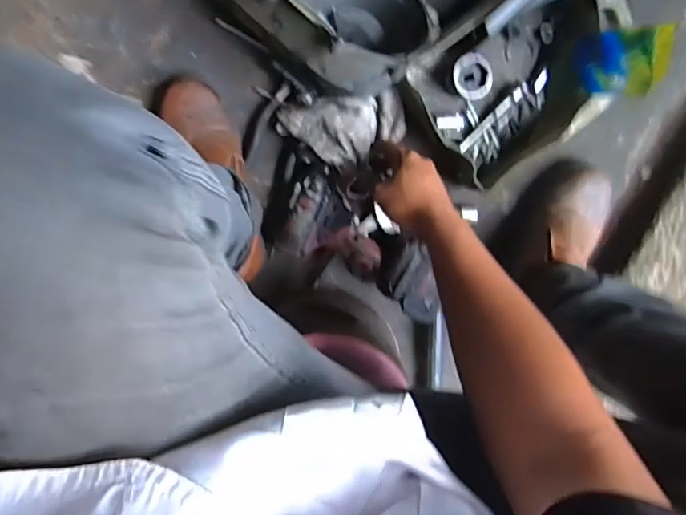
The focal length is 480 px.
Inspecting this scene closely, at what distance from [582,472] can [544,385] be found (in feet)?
0.193

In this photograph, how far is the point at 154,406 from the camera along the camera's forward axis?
23.1 centimetres

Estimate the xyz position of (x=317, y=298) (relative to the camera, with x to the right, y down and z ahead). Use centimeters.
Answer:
(-3.7, 5.3, 69.8)

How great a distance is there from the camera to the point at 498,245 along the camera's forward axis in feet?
2.429

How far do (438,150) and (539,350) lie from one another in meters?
0.397

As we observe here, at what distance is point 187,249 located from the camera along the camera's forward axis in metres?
0.218

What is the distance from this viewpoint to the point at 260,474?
25.9 centimetres

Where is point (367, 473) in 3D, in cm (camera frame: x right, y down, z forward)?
(1.4, 12.4, 29.9)

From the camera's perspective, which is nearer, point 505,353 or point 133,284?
point 133,284

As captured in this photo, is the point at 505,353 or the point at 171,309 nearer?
the point at 171,309

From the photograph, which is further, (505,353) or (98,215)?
(505,353)

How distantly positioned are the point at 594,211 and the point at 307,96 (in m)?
0.432

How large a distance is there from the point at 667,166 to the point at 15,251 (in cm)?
93.2

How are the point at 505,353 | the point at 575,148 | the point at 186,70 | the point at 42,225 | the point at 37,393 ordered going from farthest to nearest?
the point at 575,148 → the point at 186,70 → the point at 505,353 → the point at 37,393 → the point at 42,225

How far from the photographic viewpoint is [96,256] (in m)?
0.177

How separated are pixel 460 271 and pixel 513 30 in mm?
423

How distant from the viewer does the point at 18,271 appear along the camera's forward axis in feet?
0.511

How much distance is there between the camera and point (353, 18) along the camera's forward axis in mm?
595

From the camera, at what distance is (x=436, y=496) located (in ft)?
1.005

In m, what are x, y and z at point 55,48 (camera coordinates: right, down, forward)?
(-0.387, -0.283, 0.604)

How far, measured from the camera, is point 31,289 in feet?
0.530

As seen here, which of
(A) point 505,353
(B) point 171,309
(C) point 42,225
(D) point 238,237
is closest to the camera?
(C) point 42,225

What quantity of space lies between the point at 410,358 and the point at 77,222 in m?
0.638
